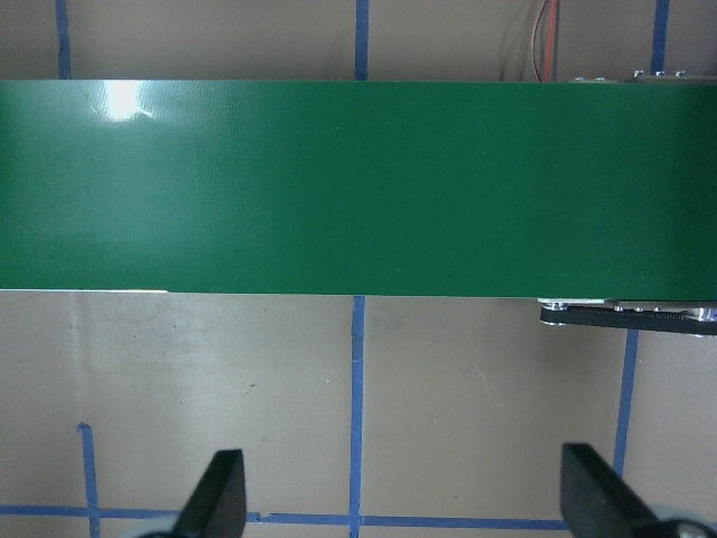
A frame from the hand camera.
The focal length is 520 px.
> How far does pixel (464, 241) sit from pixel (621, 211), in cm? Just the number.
11.0
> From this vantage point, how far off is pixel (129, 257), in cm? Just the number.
36.7
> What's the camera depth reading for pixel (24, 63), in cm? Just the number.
41.4
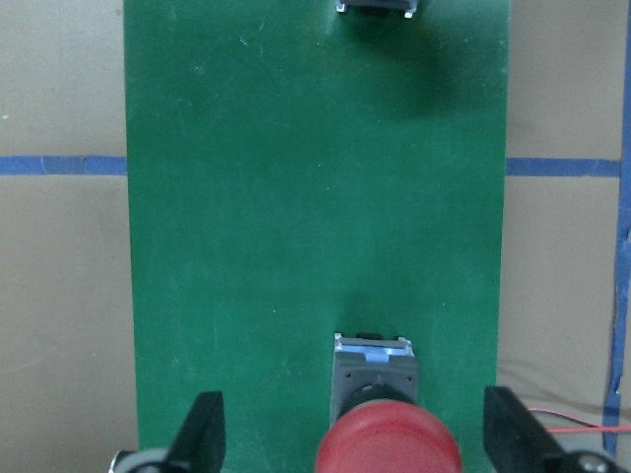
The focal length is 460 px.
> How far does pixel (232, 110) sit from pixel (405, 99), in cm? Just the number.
6.7
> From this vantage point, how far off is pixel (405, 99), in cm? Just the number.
17.6
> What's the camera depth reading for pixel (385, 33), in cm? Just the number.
17.4
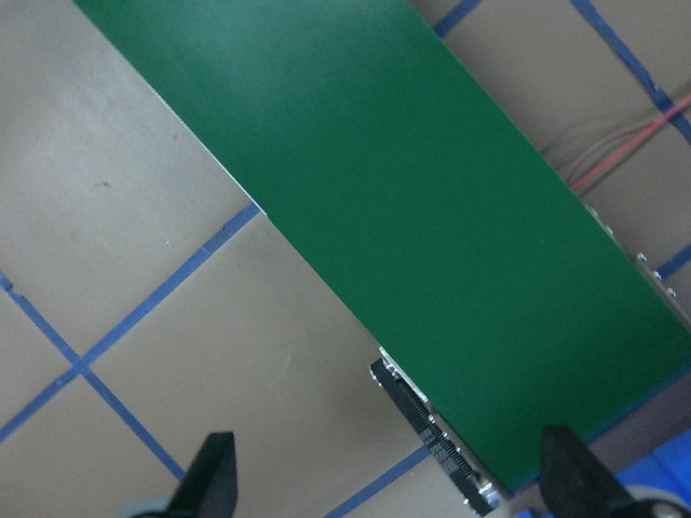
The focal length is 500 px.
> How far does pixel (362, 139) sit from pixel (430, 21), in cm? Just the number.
11.8
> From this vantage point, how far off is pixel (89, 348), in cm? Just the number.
42.1
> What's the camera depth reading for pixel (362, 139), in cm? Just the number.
29.8
